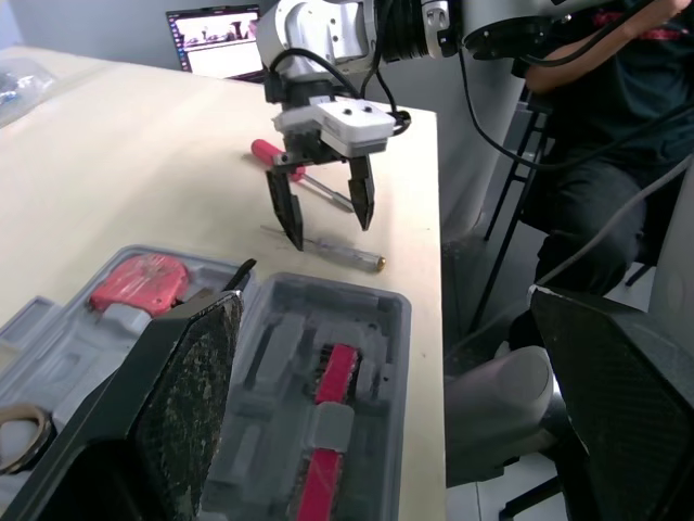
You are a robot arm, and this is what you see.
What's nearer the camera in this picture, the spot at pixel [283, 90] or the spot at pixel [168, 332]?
the spot at pixel [168, 332]
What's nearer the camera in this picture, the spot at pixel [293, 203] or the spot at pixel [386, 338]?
the spot at pixel [386, 338]
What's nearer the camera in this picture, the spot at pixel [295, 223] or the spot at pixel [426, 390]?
the spot at pixel [426, 390]
